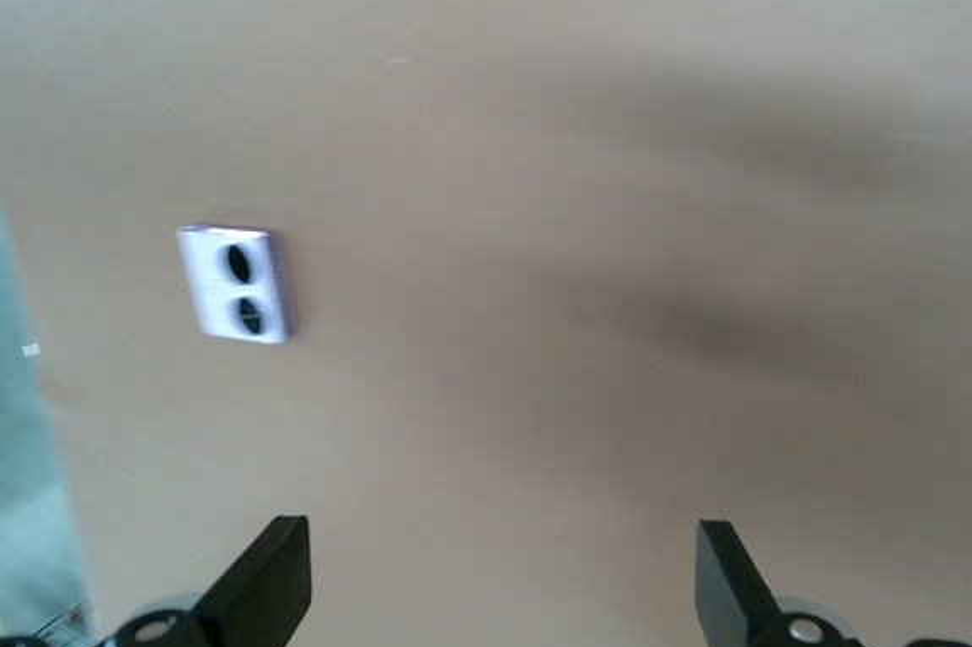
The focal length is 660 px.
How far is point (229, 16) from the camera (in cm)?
41.4
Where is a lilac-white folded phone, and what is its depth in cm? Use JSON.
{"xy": [237, 284], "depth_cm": 47.2}
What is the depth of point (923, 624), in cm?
38.4
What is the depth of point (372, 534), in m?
0.54
